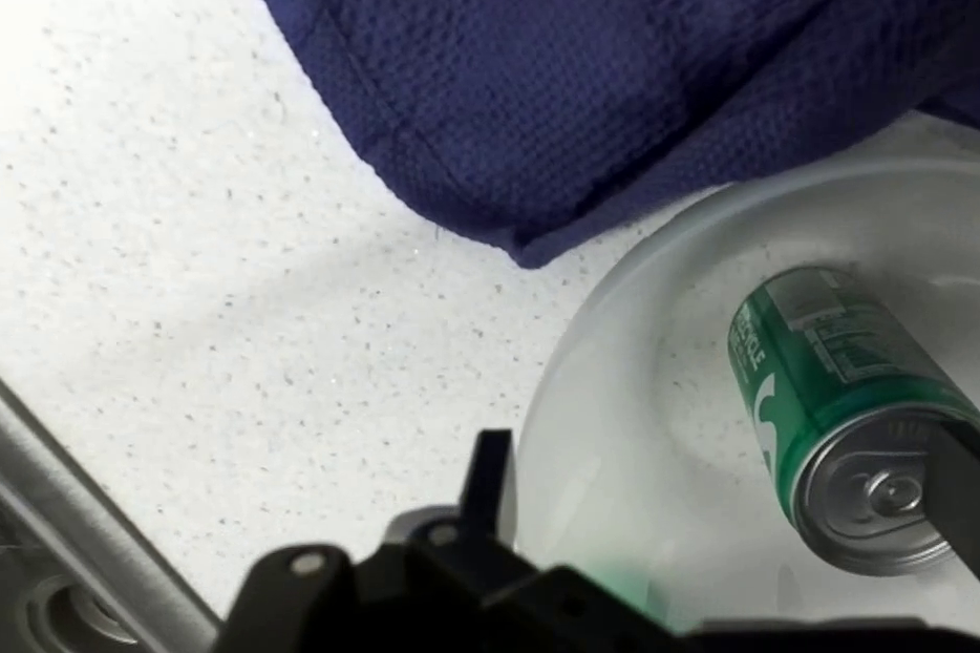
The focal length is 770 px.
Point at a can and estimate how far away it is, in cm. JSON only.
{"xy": [851, 395], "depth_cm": 19.6}
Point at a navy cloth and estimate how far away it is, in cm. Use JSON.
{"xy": [539, 113], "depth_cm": 24.0}
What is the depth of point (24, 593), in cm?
55.0
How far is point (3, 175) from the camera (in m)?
0.273
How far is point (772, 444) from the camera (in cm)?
21.7
